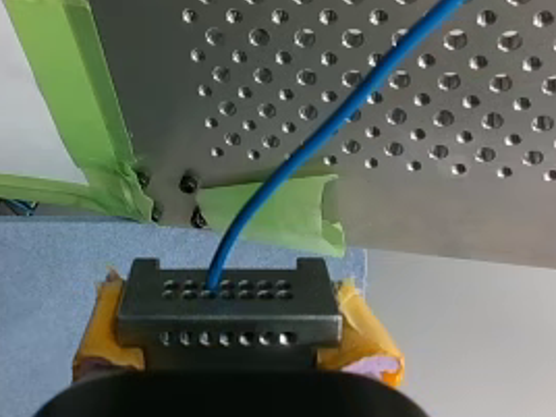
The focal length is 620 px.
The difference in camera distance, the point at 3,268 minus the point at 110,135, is 7.5 cm.
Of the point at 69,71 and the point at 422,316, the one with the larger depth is the point at 422,316.
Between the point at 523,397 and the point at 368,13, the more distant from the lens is the point at 523,397.
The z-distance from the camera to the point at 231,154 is 33.5 cm.
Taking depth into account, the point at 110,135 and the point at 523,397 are 62.6 cm apart.
